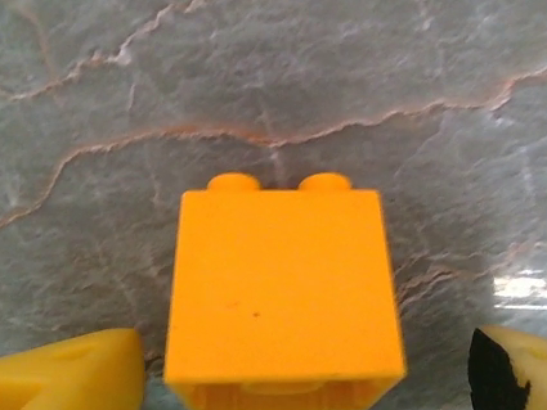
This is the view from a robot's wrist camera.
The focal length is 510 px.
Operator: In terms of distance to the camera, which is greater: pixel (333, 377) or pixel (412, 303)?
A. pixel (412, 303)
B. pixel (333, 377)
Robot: A
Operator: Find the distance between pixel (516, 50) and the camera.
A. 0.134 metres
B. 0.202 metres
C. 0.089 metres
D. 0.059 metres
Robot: C
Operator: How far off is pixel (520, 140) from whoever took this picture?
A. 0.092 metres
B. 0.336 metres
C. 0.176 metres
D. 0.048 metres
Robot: A
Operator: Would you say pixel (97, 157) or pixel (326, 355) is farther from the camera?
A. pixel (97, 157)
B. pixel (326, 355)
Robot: A
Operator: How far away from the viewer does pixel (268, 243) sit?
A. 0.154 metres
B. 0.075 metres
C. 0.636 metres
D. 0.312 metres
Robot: B
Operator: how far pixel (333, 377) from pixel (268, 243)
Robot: 0.021 metres.
